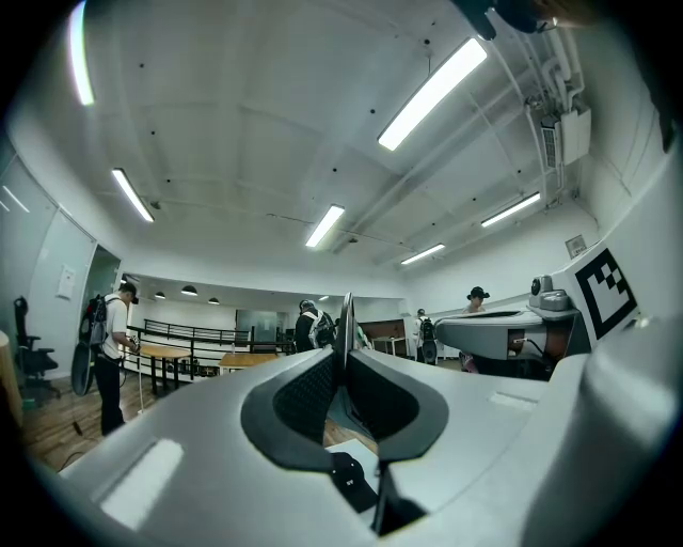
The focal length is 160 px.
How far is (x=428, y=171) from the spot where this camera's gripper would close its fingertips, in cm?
284.6

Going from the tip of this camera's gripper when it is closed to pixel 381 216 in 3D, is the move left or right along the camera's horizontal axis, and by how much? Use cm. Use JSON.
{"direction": "right", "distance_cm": 79.0}

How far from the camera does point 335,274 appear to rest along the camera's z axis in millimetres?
4457

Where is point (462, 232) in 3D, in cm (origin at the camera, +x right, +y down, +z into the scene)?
(315.5, -101.1, 351.0)

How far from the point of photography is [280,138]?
1764 mm

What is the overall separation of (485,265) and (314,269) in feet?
14.86

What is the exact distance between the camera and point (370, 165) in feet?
7.30

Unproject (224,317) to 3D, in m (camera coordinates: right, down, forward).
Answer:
(-5.320, 2.137, 6.343)

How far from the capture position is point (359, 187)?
2.65 meters

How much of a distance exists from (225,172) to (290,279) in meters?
2.62

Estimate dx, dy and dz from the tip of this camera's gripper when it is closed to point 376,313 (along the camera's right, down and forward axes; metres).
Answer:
(1.495, 1.708, 6.411)

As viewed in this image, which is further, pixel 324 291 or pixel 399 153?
pixel 324 291

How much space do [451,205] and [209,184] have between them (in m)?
4.67

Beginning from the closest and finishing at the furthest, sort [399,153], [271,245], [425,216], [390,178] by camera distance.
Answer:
1. [399,153]
2. [390,178]
3. [425,216]
4. [271,245]

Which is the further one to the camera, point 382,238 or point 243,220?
point 382,238

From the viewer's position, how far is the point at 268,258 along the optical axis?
3.68m

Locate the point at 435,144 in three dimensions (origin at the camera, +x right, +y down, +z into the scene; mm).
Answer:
(1351, -1792, 1724)

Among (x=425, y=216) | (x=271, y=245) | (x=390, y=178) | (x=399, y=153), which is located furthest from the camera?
(x=271, y=245)

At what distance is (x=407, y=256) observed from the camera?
4728mm

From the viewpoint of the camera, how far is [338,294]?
4.33 meters

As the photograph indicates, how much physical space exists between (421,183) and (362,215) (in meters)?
1.40

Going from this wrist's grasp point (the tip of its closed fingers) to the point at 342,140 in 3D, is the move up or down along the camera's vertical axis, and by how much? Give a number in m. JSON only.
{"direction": "up", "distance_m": 1.830}

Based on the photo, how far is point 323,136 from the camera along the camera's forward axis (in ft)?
5.90

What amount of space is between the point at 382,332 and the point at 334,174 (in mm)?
5608

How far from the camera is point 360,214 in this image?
3.32 metres

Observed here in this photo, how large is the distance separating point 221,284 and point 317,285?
2258 mm

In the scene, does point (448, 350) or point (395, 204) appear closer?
point (395, 204)
